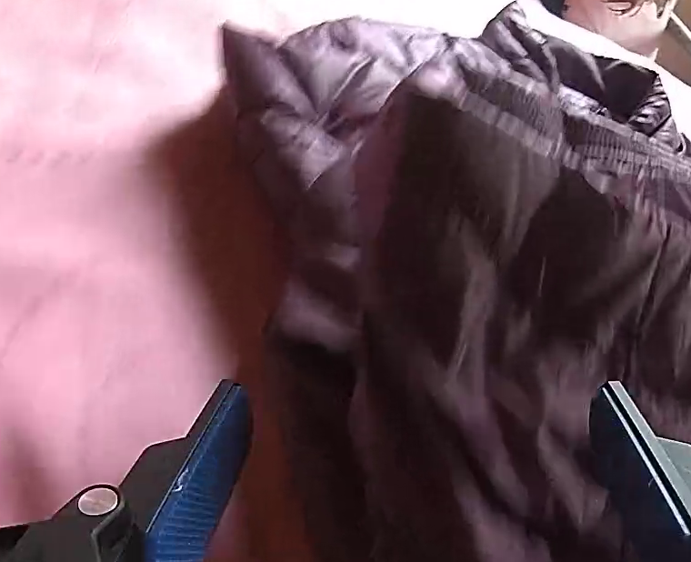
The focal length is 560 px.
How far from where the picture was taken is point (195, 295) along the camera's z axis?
191 mm

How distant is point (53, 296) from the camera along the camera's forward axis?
0.549ft

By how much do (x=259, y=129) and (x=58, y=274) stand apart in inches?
3.67

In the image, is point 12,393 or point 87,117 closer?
point 12,393

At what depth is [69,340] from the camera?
0.162m

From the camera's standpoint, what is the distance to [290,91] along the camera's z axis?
21.7 centimetres

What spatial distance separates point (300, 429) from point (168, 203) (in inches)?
3.88

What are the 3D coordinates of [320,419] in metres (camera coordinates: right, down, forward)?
(-0.009, 0.046, 0.181)

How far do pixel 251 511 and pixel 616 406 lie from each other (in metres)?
0.108

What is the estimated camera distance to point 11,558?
68 mm

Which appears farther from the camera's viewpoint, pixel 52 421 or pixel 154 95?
pixel 154 95

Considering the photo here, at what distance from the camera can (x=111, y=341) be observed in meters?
0.167

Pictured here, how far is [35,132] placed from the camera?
0.201m

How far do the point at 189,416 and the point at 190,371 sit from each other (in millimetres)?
15

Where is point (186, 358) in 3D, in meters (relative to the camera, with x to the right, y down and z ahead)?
(-0.052, 0.025, 0.176)

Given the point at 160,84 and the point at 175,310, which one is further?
the point at 160,84

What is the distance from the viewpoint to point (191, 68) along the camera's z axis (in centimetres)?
25.8

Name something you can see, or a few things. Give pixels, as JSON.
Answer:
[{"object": "dark purple quilted jacket", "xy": [560, 277]}]
